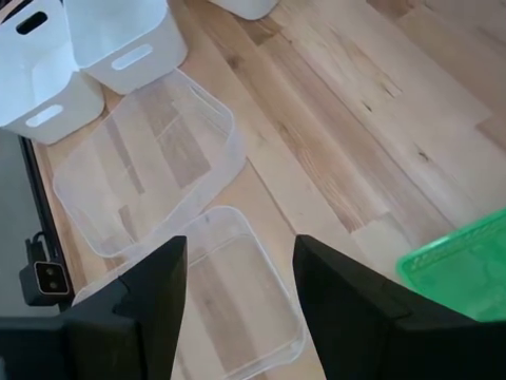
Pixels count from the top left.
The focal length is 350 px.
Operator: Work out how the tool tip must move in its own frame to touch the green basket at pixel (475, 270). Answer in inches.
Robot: Right 8.5 in, down 4.3 in and forward 6.2 in.
